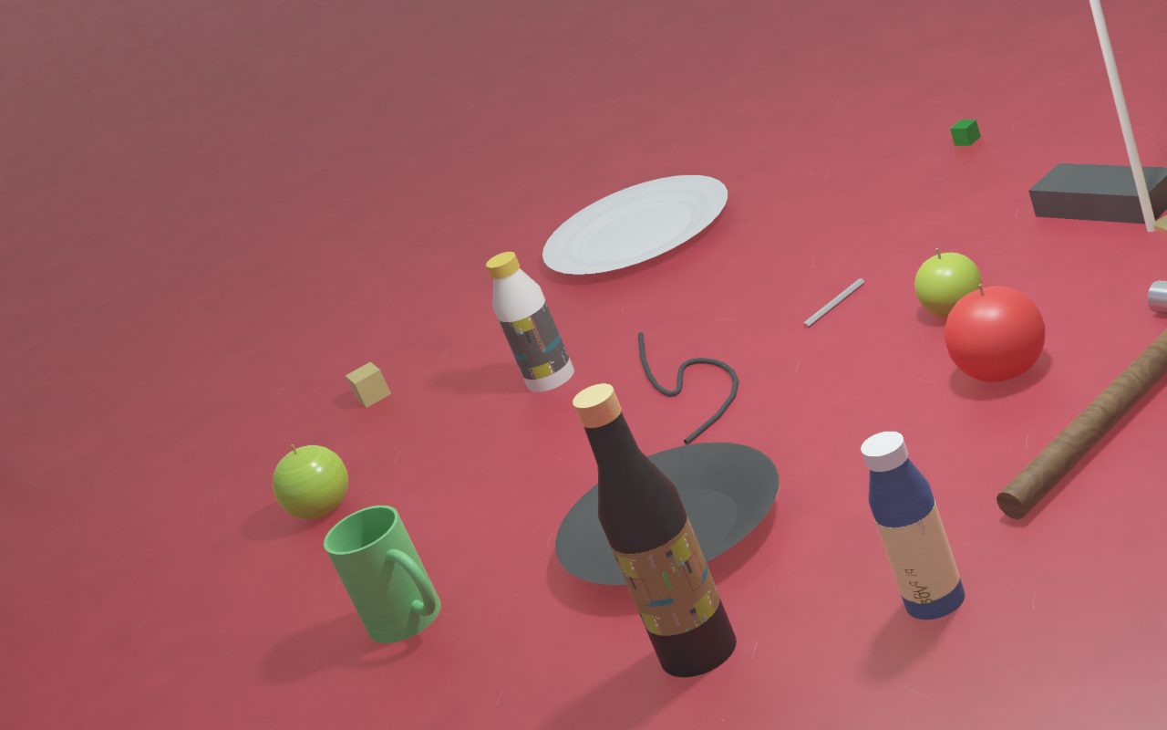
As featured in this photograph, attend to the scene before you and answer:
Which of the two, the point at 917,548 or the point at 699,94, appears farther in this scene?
the point at 699,94

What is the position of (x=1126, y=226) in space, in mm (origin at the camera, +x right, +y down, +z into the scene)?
(501, -127, 1765)

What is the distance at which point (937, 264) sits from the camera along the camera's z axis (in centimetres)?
171.3

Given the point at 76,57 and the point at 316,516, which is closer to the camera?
the point at 316,516

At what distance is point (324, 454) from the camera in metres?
1.816

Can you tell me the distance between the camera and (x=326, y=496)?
1.805 metres

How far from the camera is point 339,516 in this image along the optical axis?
5.989ft

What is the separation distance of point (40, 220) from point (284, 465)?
4.660ft

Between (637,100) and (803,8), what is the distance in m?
0.281

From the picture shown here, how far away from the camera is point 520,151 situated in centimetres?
253.6

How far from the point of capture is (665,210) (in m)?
2.176

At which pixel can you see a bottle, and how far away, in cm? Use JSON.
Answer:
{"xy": [654, 545], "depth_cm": 135.6}

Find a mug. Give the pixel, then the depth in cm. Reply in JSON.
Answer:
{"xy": [382, 574], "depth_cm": 156.6}

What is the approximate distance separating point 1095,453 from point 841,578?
22.1cm

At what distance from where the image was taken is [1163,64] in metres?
2.045

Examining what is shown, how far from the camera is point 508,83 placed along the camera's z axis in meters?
2.808

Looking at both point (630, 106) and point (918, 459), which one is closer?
point (918, 459)

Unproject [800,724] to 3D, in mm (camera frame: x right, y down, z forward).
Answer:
(150, 247, 1319)

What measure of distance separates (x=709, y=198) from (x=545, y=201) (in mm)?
279
